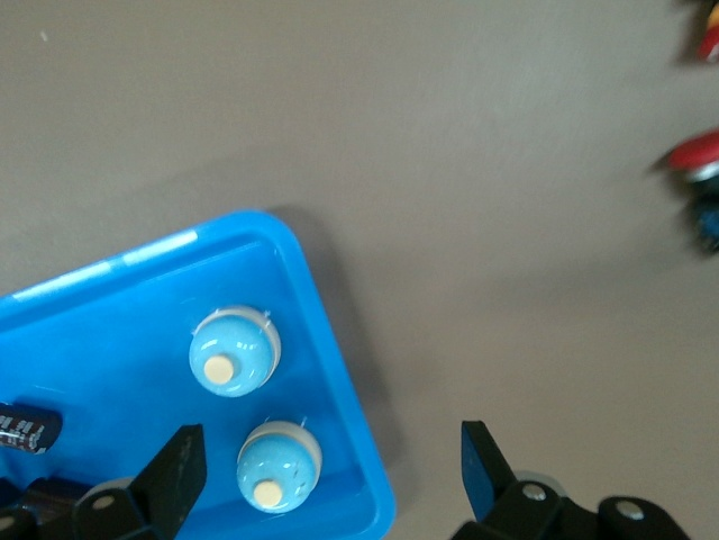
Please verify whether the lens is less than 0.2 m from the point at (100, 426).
No
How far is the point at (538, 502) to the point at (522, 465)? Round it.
0.27 m or so.
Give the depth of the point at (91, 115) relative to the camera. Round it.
It's about 0.31 m away.
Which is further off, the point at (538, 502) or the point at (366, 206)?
The point at (366, 206) is farther.
